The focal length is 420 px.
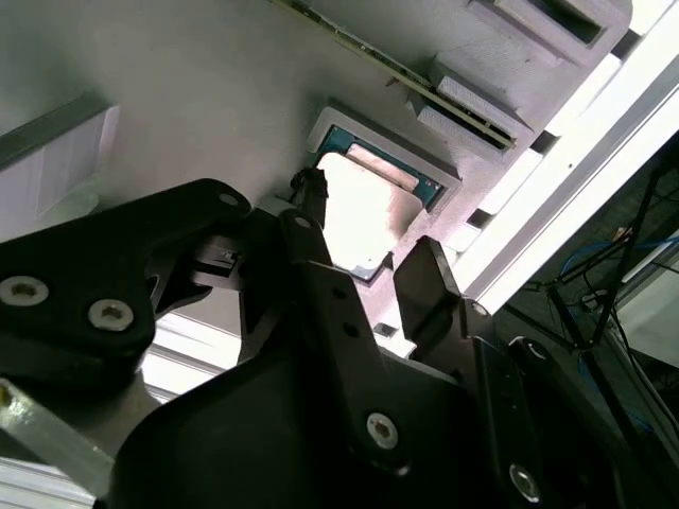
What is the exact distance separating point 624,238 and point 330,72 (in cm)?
109.4

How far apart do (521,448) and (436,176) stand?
3.97 inches

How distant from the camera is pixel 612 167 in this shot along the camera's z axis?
0.546 ft

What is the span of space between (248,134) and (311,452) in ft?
0.412

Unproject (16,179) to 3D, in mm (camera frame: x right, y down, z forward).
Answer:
(-91, -20, 117)

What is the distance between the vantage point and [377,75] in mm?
146

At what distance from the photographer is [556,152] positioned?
0.164m

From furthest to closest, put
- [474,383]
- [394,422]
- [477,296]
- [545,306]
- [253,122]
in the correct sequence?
[545,306] > [477,296] > [253,122] > [474,383] > [394,422]

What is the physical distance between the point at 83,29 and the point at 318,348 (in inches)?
5.56

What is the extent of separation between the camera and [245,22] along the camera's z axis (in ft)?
0.453

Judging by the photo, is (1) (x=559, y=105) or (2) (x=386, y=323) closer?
(1) (x=559, y=105)

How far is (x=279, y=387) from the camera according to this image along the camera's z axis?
7.2 cm

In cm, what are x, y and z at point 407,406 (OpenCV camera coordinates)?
(1.2, 2.7, 7.2)

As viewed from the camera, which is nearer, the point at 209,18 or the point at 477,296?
the point at 209,18

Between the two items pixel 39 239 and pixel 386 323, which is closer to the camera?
pixel 39 239

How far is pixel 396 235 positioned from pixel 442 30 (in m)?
0.073

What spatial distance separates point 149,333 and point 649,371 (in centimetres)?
171.4

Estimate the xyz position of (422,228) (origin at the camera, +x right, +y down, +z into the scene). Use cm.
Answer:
(3.6, -1.0, 17.8)

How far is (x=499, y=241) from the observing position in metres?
0.191

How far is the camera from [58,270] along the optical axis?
2.73 inches

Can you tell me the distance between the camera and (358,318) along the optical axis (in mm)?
87

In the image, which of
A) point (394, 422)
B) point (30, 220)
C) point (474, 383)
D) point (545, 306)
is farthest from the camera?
point (545, 306)

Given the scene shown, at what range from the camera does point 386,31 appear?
0.138 metres
